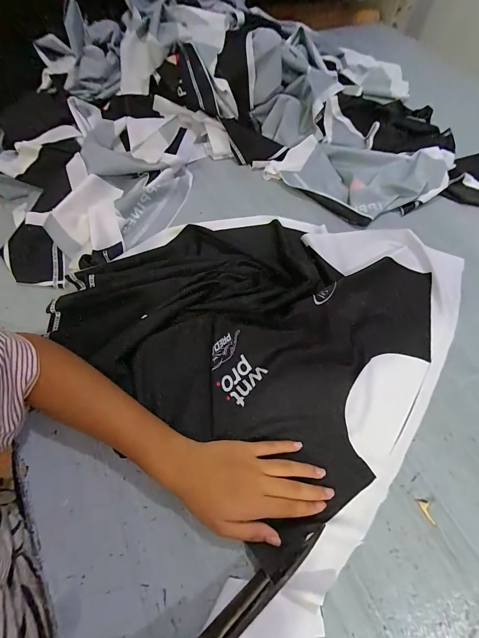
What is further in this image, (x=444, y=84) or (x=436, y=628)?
(x=444, y=84)

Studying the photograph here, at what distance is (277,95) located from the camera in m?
0.549

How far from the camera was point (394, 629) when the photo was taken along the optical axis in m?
0.272

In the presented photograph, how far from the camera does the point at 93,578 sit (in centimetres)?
27.5

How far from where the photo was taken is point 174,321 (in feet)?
1.259

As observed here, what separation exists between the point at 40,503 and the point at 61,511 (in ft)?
0.079

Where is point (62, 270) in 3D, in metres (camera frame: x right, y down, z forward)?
(-0.262, -0.071, 0.432)

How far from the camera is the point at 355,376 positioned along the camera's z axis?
1.231ft

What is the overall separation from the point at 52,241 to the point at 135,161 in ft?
0.623

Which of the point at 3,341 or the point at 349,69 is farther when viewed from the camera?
the point at 349,69

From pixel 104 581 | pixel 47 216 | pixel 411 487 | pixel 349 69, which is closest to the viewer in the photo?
pixel 104 581

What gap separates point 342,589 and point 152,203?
55.6 cm

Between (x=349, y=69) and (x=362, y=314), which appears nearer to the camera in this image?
(x=362, y=314)

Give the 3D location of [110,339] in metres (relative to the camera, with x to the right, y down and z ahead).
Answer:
(-0.162, 0.026, 0.367)

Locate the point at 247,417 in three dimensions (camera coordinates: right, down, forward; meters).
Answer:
(0.010, 0.118, 0.350)

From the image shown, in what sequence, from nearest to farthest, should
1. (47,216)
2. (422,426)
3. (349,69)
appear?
1. (422,426)
2. (47,216)
3. (349,69)

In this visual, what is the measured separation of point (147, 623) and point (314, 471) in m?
0.205

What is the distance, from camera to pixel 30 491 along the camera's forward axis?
0.302 metres

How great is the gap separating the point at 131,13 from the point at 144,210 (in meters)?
0.488

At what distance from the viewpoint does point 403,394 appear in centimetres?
37.8

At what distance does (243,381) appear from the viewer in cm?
37.1

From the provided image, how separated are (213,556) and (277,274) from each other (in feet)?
1.109

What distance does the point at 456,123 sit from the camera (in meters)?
1.128
